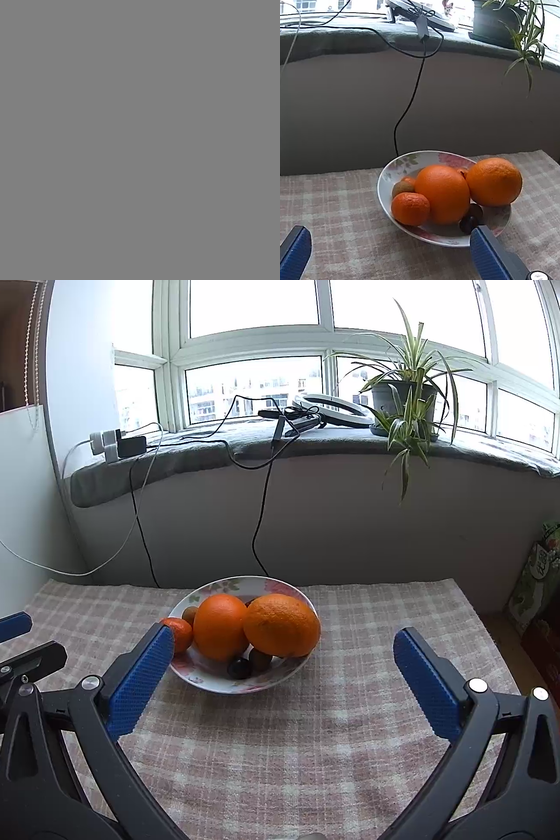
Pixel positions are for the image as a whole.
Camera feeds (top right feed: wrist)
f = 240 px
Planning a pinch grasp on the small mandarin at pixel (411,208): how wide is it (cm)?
roughly 4.1 centimeters
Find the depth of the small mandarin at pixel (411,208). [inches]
The depth is 9.5 inches.
